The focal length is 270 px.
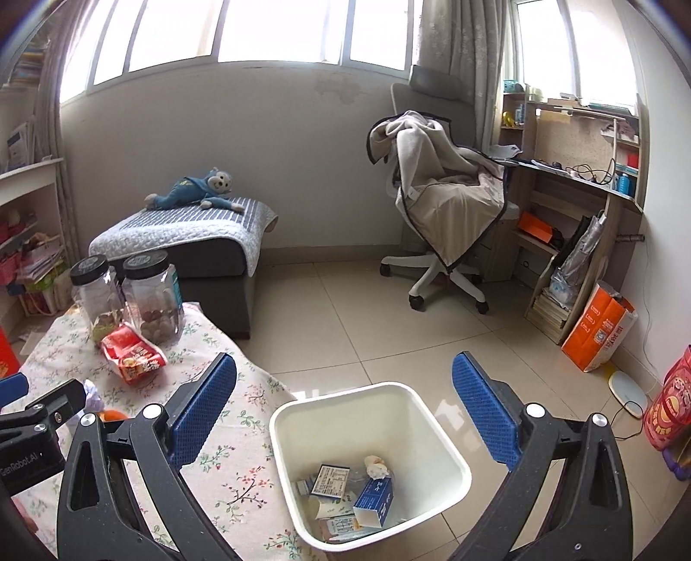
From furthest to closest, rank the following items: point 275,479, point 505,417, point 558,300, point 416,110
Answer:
1. point 416,110
2. point 558,300
3. point 275,479
4. point 505,417

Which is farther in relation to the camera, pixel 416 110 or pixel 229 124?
pixel 416 110

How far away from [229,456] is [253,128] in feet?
4.099

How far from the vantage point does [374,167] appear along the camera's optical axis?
4.268 feet

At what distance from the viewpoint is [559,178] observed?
3.363 ft

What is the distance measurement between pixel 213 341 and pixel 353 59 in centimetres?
137.7

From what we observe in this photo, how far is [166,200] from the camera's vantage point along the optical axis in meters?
0.816

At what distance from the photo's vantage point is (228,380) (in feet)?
0.330

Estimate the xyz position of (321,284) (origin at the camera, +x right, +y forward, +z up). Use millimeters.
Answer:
(-108, 1222, -11)

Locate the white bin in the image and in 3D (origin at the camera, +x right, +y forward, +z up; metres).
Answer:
(449, 449), at (0.140, 0.288, -0.225)

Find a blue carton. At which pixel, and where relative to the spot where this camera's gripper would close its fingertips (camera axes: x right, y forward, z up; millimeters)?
(375, 500), offset (51, 215, -342)

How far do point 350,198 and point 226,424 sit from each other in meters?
1.235

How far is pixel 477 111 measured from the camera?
111.0cm

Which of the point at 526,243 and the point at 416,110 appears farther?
the point at 526,243

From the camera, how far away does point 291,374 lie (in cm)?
73.8

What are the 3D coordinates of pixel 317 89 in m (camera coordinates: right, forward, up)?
(-0.137, 1.033, 0.929)

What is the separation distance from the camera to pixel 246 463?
0.834ft

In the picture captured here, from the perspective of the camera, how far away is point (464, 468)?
25.6 centimetres

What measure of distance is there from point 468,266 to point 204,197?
51.71 inches
